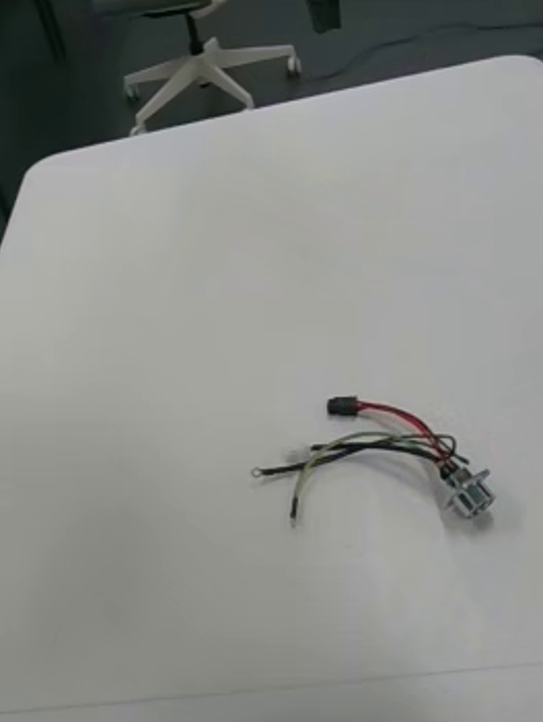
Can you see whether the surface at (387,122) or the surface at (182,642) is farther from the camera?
The surface at (387,122).
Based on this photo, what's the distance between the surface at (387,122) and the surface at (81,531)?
Approx. 0.701 m.
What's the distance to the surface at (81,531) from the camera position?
Approx. 0.650 m.
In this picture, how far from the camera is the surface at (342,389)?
Approx. 0.725 m.
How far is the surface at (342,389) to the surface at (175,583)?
Approx. 0.234 m.
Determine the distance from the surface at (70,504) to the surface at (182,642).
Approx. 0.179 m.
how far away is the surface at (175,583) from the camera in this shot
Approx. 0.595 m.
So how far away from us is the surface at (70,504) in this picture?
Approx. 0.675 m.
